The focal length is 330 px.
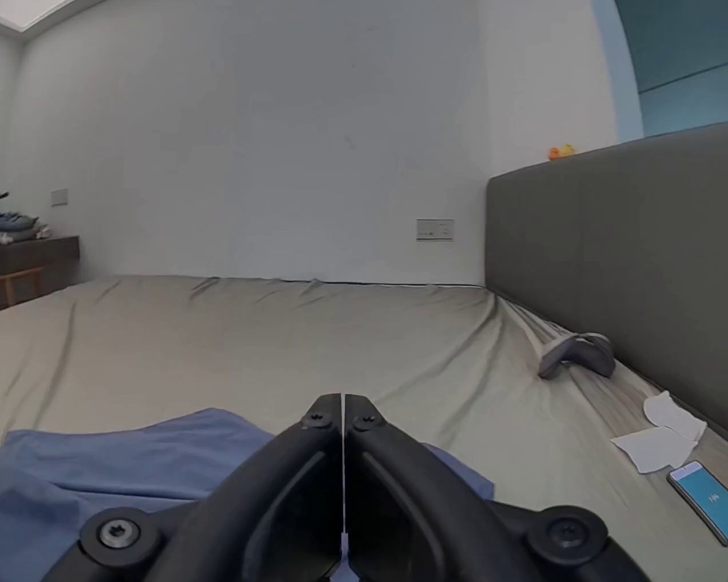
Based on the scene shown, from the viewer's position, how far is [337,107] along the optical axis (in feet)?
4.344

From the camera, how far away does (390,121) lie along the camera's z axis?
4.420 ft

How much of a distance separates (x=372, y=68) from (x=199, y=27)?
3.199 ft

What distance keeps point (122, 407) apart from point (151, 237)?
1.296m

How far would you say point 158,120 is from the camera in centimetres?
128.1

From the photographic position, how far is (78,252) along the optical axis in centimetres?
142.0

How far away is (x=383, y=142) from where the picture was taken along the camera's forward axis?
1.370m

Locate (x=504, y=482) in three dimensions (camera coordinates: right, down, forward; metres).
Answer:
(0.179, 0.244, 0.343)

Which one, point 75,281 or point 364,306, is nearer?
point 364,306

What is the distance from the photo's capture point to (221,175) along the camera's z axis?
1.372 m

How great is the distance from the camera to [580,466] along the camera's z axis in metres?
0.343

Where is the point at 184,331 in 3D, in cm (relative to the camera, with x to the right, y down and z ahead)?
(-49.6, 12.2, 81.0)

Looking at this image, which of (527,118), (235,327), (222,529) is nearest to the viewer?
(222,529)

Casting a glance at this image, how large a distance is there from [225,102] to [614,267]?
1655mm

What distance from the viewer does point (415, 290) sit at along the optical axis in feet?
4.475

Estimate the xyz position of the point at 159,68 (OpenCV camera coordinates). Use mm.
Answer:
(-1078, -1165, 1205)

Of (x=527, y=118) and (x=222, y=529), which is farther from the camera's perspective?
(x=527, y=118)

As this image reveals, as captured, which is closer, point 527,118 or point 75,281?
point 527,118

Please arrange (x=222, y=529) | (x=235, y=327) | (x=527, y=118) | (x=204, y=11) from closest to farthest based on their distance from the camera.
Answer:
(x=222, y=529) < (x=235, y=327) < (x=527, y=118) < (x=204, y=11)

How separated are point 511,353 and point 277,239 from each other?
44.07 inches

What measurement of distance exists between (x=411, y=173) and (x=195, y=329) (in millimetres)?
1109

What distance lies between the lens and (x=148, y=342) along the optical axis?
2.309ft

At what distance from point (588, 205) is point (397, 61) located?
1131 mm
